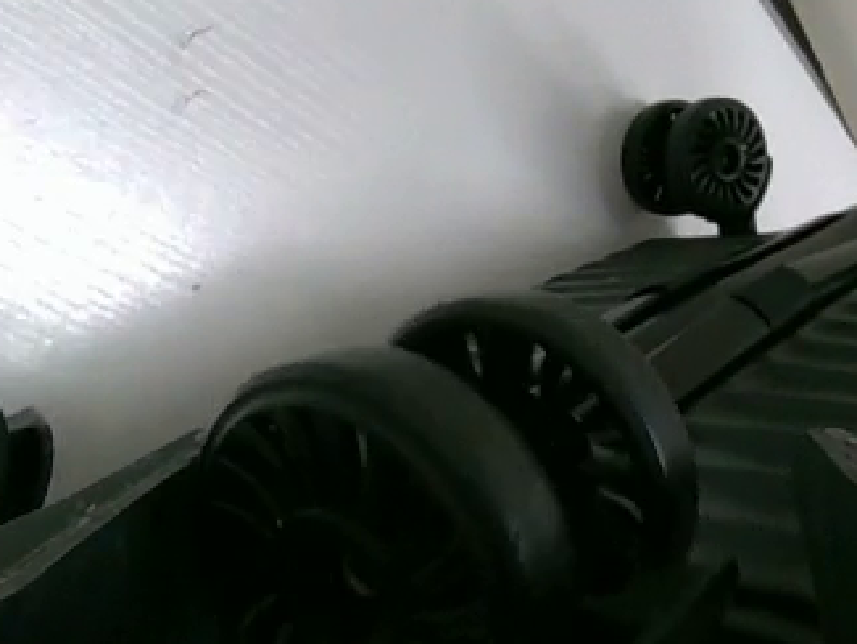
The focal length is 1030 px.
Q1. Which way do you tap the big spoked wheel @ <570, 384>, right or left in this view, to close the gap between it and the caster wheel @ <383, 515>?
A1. left

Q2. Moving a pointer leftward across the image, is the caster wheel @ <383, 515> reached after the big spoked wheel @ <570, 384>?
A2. yes

